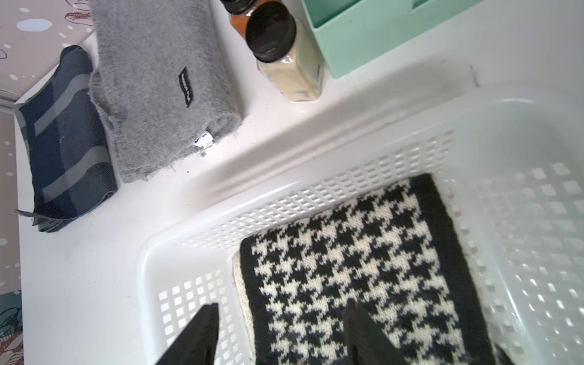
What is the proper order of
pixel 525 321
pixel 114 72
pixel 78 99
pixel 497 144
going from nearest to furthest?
pixel 497 144 → pixel 525 321 → pixel 114 72 → pixel 78 99

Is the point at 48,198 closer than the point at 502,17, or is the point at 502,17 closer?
the point at 502,17

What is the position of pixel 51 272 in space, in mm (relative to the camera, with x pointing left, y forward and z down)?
(489, 447, 170)

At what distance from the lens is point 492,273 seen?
0.213 m

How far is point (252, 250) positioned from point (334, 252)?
0.269 feet

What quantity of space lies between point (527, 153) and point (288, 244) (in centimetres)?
17.6

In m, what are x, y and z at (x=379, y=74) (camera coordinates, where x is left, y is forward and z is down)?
(-0.094, 0.261, -0.109)

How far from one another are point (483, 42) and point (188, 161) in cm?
36.6

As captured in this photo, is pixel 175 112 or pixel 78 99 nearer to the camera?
pixel 175 112

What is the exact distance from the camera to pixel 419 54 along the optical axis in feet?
0.820

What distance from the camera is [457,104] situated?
0.145 meters

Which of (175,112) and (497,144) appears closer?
(497,144)

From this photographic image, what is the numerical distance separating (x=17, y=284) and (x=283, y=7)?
2.660 feet

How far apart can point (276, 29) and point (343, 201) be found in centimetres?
14.9

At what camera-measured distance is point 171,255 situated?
239 millimetres

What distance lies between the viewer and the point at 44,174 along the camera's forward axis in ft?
1.433

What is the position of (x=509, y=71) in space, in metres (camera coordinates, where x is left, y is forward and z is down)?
(-0.196, 0.224, -0.094)

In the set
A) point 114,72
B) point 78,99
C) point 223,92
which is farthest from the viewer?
point 78,99

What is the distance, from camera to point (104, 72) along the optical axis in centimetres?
34.1

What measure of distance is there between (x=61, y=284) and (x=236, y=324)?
0.411 m

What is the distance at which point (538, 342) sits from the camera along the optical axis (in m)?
0.196

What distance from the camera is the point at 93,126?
15.57 inches

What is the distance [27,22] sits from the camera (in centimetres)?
45.6
